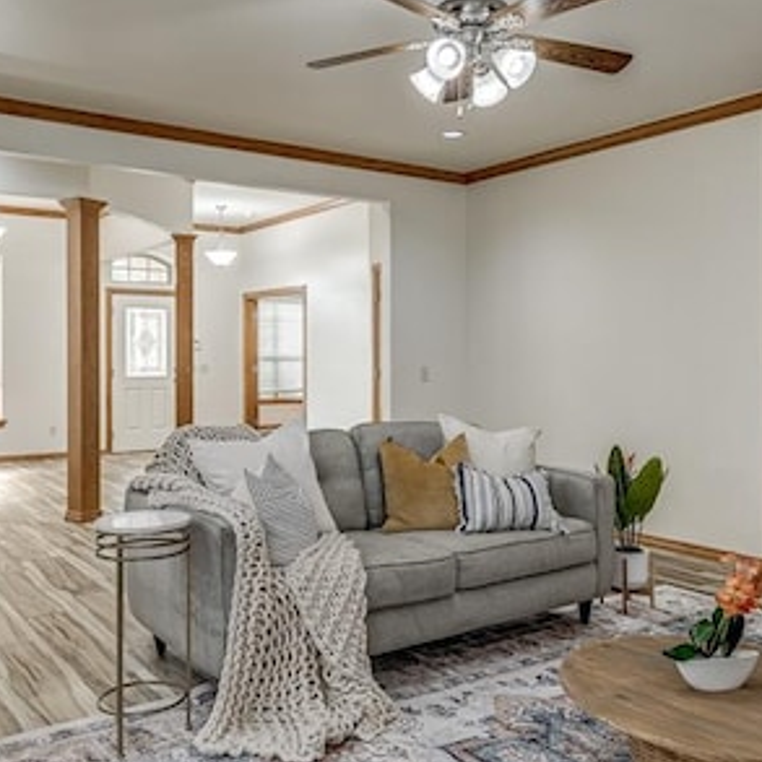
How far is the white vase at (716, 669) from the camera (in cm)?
233.0
